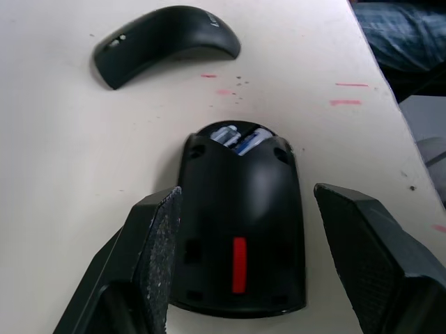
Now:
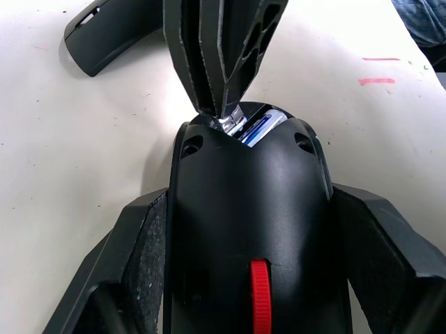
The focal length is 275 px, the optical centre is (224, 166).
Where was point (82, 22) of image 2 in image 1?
[109, 46]
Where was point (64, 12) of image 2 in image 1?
[91, 35]
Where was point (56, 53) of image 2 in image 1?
[86, 68]
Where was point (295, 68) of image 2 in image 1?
[281, 89]
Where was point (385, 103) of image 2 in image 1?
[351, 120]
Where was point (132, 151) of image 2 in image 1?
[147, 150]
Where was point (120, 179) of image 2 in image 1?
[139, 171]
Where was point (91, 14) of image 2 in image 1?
[117, 41]
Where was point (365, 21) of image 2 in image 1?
[342, 53]
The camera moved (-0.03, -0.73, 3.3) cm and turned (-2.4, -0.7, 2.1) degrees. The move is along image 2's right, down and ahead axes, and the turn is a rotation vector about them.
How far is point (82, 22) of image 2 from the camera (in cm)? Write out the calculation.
Match in image 1: (109, 46)
Lens distortion: small
With the camera's turn undone = (109, 46) rotated by (2.4, 0.7, -2.1) degrees = (106, 37)
Shift in x = 106 − 82 = 24 px
Pixels from centre = 106 − 224 = -118 px
Depth = (focal length × move right − pixels from centre × move ahead) / shift = (275 × (-0.03) − (-118) × 3.3) / 24 = (-8.25 − (-389.4)) / 24 = 381.15 / 24 = 15.9 cm
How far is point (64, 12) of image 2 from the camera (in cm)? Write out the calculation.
Match in image 1: (91, 35)
Lens distortion: small
With the camera's turn undone = (91, 35) rotated by (2.4, 0.7, -2.1) degrees = (87, 26)
Shift in x = 87 − 64 = 23 px
Pixels from centre = 87 − 224 = -137 px
Depth = (focal length × move right − pixels from centre × move ahead) / shift = (275 × (-0.03) − (-137) × 3.3) / 23 = (-8.25 − (-452.1)) / 23 = 443.85 / 23 = 19.3 cm
